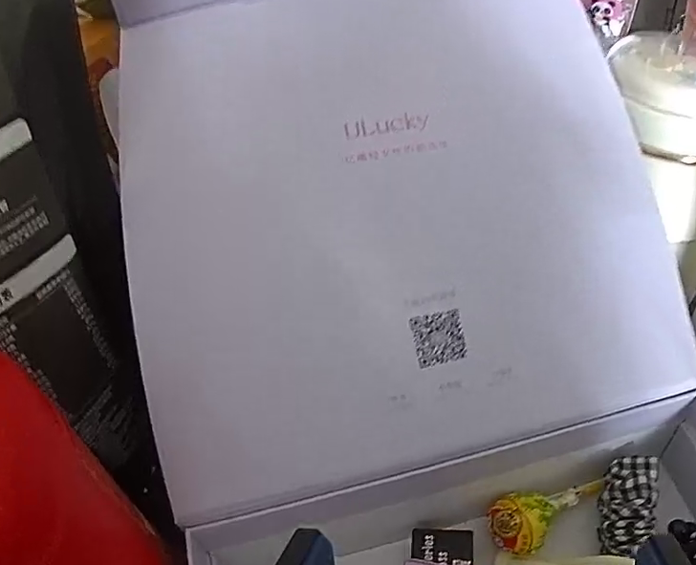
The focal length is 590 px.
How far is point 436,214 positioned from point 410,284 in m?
0.030

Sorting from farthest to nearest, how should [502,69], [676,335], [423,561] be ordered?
[502,69]
[676,335]
[423,561]

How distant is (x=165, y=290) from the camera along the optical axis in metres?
0.214

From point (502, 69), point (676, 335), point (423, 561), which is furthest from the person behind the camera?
point (502, 69)

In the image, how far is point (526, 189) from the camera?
0.743 ft

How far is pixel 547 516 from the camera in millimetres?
214

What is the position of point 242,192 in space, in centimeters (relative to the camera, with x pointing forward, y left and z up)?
(22.4, 4.1, 3.5)

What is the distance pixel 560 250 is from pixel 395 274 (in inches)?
2.62

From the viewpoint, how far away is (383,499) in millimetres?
208

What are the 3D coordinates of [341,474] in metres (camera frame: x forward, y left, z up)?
(0.200, 0.003, -0.067)

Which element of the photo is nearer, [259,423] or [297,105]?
[259,423]

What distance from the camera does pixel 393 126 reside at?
0.761 ft

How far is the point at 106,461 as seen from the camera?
0.239 m

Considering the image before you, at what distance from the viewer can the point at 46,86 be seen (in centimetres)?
17.8

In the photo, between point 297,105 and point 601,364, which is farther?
point 297,105

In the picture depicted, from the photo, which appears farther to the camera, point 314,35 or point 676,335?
point 314,35

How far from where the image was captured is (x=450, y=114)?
0.234 meters

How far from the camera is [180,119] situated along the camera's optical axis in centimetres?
23.2

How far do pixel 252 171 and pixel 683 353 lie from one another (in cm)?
18.9

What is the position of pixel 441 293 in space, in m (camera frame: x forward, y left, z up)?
(0.215, -0.034, -0.004)

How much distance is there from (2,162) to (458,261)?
0.565 ft

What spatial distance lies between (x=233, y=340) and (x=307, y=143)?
0.266ft

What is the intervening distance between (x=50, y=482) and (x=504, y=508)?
170 millimetres
